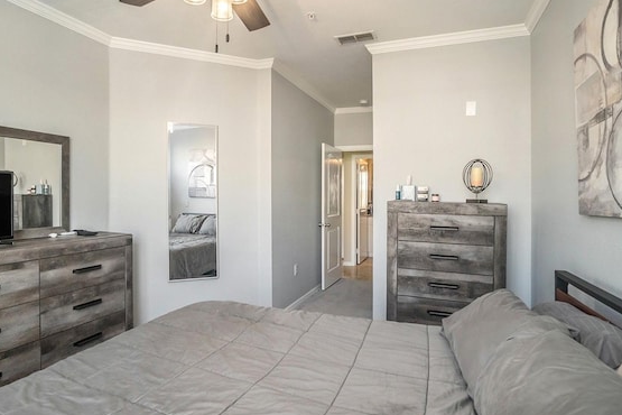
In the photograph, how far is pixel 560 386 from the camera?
78cm

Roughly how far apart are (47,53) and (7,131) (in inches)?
28.4

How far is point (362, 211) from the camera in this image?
288 inches

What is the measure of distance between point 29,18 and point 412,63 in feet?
10.1

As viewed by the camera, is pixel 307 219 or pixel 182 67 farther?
pixel 307 219

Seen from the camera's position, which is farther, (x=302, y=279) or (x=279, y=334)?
(x=302, y=279)

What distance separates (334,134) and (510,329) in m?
4.76

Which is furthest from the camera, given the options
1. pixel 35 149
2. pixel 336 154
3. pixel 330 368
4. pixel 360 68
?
pixel 336 154

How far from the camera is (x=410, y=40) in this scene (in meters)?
3.07

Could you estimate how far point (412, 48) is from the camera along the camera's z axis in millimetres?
3114

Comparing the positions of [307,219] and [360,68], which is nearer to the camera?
[360,68]

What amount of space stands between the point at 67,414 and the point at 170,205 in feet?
8.10

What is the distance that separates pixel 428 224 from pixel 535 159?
3.33ft

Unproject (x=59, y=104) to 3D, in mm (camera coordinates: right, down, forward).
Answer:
(-2002, -818, 2644)

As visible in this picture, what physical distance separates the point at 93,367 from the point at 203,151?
8.01 ft

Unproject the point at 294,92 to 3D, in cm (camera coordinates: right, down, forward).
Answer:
(-21, -140, 413)

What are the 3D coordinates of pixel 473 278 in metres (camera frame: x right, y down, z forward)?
(1.16, 0.51, 2.49)

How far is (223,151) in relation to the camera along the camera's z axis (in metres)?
3.48

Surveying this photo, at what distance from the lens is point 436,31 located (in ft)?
9.63

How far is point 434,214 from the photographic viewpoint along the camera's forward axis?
2571 millimetres

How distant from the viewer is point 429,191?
121 inches

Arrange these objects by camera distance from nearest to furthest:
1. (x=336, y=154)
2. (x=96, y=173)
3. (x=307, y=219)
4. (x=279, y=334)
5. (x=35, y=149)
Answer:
(x=279, y=334)
(x=35, y=149)
(x=96, y=173)
(x=307, y=219)
(x=336, y=154)

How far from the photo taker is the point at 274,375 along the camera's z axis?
49.3 inches
